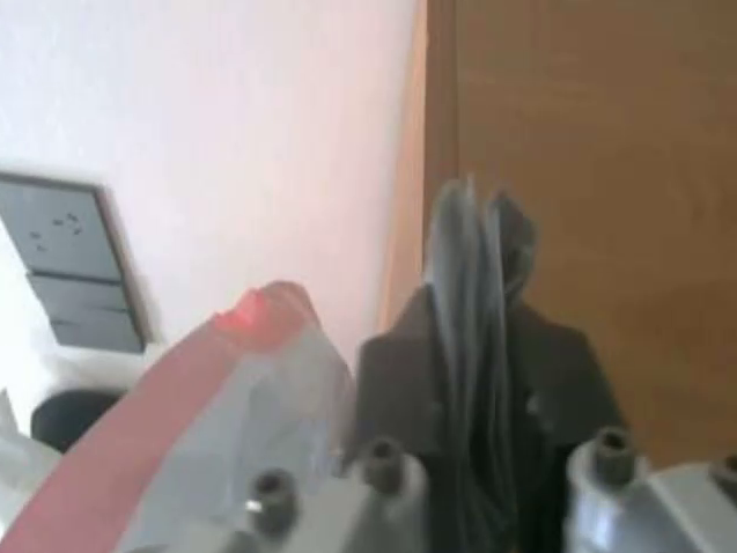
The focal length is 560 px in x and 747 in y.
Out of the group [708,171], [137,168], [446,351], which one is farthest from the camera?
[137,168]

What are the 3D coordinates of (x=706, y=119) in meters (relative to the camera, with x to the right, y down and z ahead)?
(0.147, -0.051, 0.235)

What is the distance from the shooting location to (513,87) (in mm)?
233

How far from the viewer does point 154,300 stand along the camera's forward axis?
55.8 centimetres

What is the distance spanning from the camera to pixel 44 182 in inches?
18.73

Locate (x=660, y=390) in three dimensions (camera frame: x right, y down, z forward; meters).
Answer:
(0.091, 0.027, 0.167)

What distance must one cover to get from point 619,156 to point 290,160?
27.6 centimetres

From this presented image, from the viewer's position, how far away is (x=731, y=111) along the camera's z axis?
0.785 feet

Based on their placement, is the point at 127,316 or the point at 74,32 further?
the point at 127,316

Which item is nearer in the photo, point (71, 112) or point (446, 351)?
point (446, 351)

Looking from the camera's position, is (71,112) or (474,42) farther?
(71,112)

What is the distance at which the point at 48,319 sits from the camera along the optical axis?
23.00 inches

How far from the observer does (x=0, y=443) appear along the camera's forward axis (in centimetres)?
62.7

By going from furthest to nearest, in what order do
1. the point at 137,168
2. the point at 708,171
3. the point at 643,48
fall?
the point at 137,168 → the point at 643,48 → the point at 708,171

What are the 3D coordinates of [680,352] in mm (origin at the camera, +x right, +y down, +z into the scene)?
(102, 19, 175)

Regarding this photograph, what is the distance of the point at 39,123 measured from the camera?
1.447ft

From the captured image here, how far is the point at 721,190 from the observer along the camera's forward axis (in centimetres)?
21.5

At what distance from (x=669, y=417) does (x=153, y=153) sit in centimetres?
39.7

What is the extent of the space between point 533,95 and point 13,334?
1.925 ft

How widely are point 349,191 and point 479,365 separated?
350 millimetres

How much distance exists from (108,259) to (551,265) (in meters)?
0.447

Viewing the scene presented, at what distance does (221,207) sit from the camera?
0.476 metres

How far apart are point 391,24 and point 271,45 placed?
81mm
